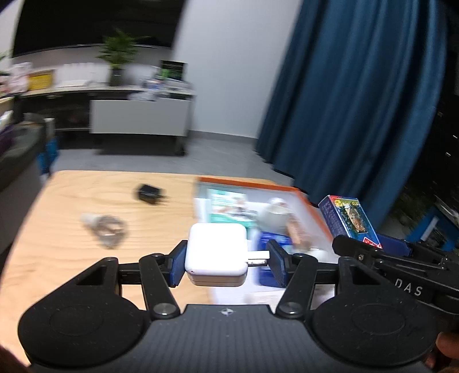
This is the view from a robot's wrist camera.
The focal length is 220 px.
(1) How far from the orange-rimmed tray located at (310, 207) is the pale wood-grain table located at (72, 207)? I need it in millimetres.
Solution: 481 millimetres
